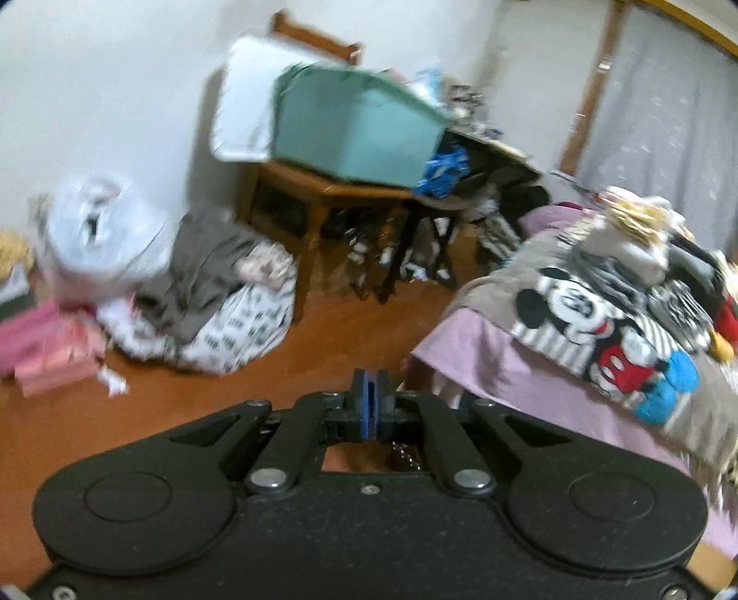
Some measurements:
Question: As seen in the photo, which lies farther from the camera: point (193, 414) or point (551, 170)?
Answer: Point (551, 170).

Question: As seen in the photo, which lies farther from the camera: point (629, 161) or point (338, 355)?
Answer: Point (629, 161).

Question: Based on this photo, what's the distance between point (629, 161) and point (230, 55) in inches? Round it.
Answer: Approximately 88 inches.

